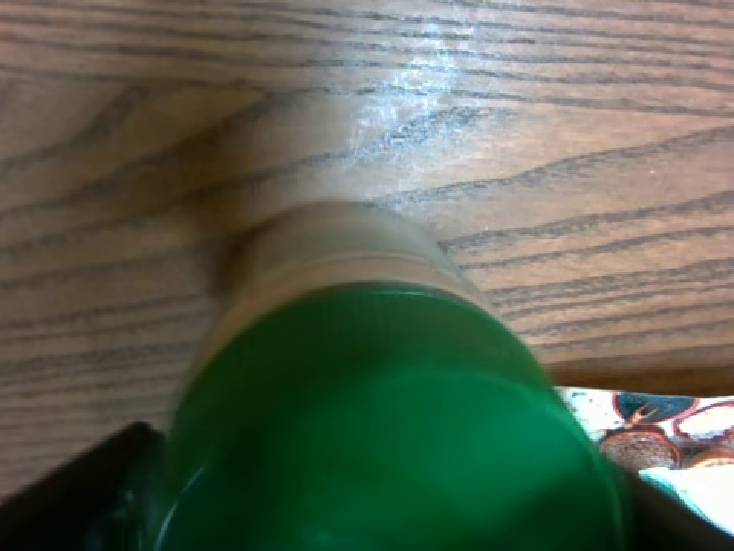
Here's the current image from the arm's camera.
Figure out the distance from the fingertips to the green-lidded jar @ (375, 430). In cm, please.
4.0 centimetres.

